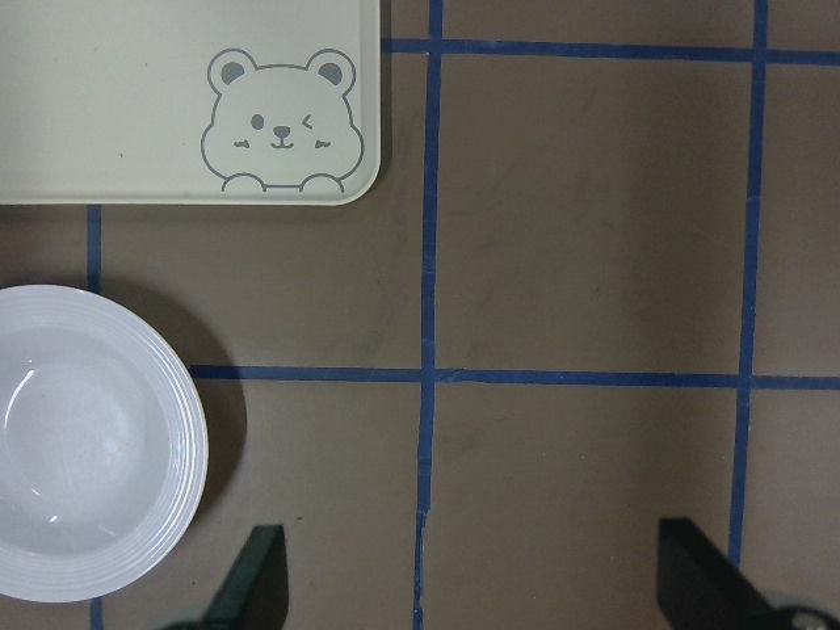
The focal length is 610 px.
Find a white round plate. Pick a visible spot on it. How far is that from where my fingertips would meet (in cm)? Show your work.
Where the fingertips would meet: pixel (469, 539), depth: about 16.0 cm
White round plate: pixel (103, 429), depth: about 43.6 cm
Forward = object depth - fingertip depth = 43.6 - 16.0 = 27.6 cm
Right of the fingertips: about -24.5 cm
Down from the fingertips: about 2.6 cm
Straight-line distance = sqrt(forward^2 + right^2 + down^2) = sqrt(27.6^2 + (-24.5)^2 + 2.6^2) = 37.0 cm
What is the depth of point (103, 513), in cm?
43.4
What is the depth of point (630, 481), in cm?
45.2
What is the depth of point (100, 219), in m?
0.435
